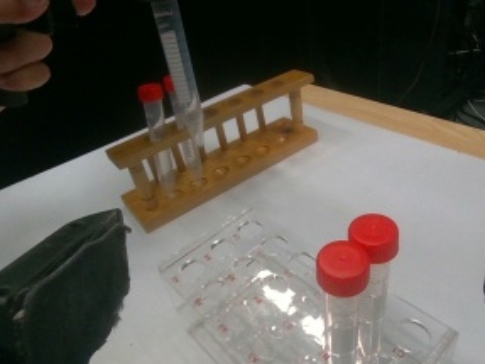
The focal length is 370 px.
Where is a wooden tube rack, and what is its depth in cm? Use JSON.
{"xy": [245, 156], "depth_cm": 43.9}
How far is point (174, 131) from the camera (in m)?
0.355
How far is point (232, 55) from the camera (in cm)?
135.9
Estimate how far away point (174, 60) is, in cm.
24.6
